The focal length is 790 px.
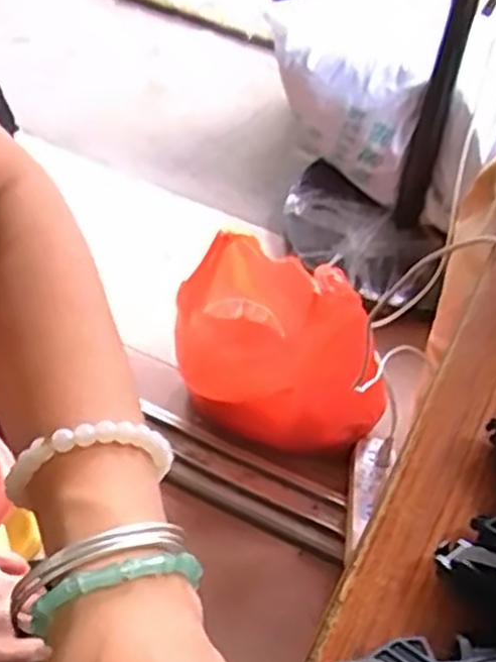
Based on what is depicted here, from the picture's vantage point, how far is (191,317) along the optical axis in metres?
0.897

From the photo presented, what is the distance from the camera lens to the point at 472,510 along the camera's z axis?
294 millimetres

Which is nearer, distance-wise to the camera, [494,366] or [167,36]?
[494,366]

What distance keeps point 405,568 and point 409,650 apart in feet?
0.128

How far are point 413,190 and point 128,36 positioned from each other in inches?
30.01

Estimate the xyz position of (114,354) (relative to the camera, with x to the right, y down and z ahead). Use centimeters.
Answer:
(-5.2, 0.9, 30.6)

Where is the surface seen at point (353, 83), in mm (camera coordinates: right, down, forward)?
(147, -345, 1158)

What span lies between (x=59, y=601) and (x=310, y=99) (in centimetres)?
104.4

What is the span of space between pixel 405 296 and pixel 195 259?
343mm

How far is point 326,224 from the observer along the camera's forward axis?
1.207 m

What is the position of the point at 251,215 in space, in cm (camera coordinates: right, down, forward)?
(0.5, -17.4, 123.2)

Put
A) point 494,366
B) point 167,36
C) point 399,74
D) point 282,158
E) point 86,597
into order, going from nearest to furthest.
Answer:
point 86,597
point 494,366
point 399,74
point 282,158
point 167,36

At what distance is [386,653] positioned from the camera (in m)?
0.243

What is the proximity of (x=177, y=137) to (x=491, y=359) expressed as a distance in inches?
45.59

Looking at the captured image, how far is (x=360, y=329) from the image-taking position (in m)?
0.825

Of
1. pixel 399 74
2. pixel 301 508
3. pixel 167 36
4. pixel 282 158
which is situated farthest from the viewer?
pixel 167 36

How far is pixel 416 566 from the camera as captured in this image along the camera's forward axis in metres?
0.281

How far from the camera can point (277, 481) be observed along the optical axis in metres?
0.938

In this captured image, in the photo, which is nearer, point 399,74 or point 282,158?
point 399,74

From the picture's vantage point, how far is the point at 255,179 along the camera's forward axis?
1314mm

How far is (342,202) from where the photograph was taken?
4.070 feet

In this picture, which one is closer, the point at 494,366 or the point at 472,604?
the point at 472,604

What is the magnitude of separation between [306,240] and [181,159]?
323 mm
